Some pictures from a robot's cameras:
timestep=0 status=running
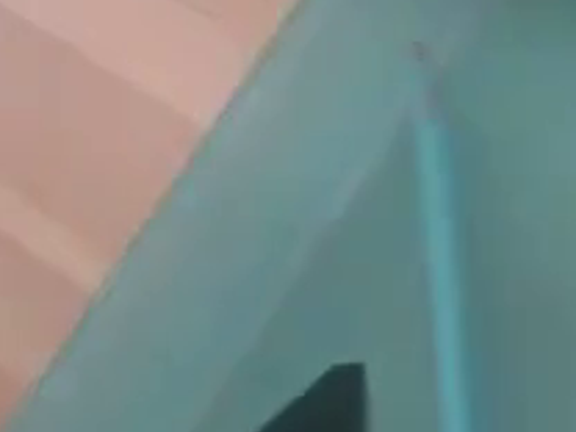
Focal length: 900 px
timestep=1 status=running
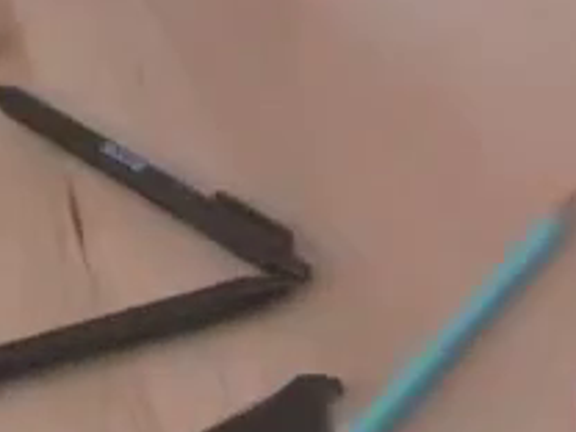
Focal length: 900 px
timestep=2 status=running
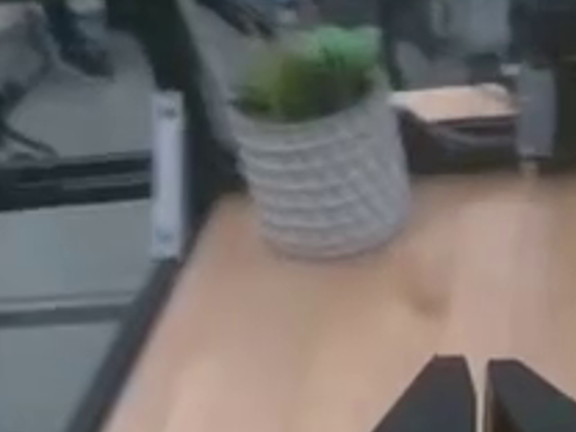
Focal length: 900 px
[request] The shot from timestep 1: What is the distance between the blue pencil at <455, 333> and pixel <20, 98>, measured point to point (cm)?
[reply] Somewhere around 16.8 centimetres.
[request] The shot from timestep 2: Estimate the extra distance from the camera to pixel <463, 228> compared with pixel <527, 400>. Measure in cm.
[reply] Just about 64.4 centimetres.
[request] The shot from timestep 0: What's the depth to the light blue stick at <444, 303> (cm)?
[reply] About 22.8 centimetres.
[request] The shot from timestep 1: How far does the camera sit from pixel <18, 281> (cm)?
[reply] It's 27.7 centimetres away.
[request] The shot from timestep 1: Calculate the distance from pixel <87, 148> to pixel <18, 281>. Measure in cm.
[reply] Around 4.5 centimetres.
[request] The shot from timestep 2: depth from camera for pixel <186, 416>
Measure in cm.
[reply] Its depth is about 61.8 centimetres.
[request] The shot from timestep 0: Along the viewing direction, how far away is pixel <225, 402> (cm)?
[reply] Roughly 24.4 centimetres from the viewpoint.
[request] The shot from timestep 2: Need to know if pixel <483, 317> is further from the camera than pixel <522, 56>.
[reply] nope
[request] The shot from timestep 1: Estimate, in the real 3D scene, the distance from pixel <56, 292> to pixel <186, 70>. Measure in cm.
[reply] Best guess: 7.9 centimetres.
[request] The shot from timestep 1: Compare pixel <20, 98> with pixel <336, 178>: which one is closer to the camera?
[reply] Pixel <336, 178>.
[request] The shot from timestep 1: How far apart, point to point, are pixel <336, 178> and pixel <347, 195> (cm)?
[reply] Roughly 0.6 centimetres in a straight line.
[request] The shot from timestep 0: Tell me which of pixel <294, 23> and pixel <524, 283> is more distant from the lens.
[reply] That would be pixel <294, 23>.
